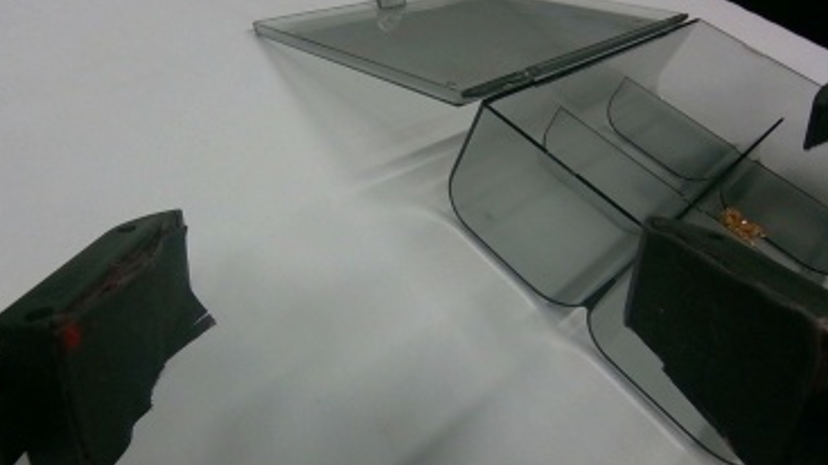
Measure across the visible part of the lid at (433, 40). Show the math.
Actual span ≈ 15.7 cm
Opposite edges: (257, 33), (618, 49)
Apparent span = √((618 - 257)² + (49 - 33)²) = 361 px
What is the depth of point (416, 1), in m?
0.291
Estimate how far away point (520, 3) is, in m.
0.314
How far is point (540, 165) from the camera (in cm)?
13.9
